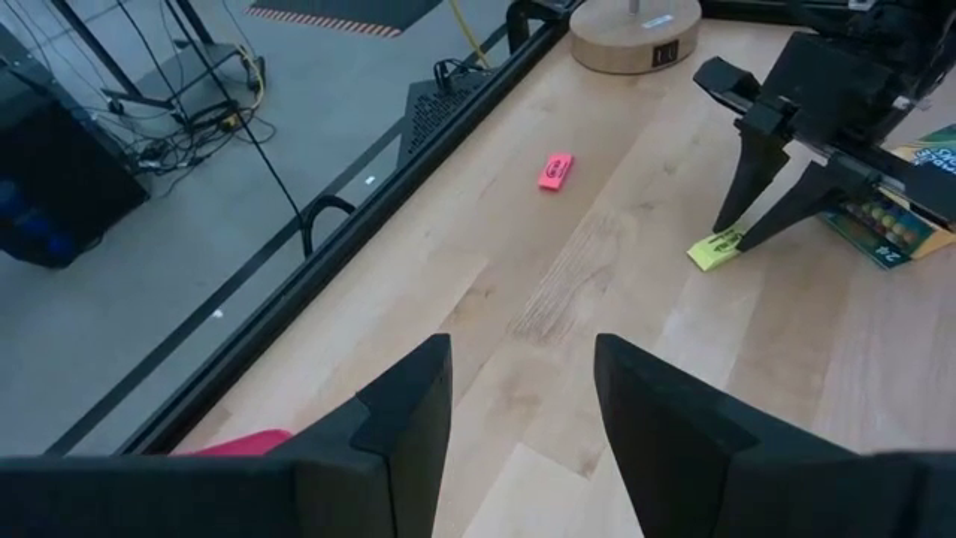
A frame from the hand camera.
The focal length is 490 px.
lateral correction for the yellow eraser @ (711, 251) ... right
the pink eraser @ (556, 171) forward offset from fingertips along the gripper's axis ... 34.1 centimetres
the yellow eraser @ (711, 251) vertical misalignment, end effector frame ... down 4.9 centimetres
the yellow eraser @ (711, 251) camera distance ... 34.9 centimetres
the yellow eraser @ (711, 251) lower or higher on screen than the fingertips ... higher
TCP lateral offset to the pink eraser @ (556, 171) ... right 5.5 centimetres
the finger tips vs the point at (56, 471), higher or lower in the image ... higher
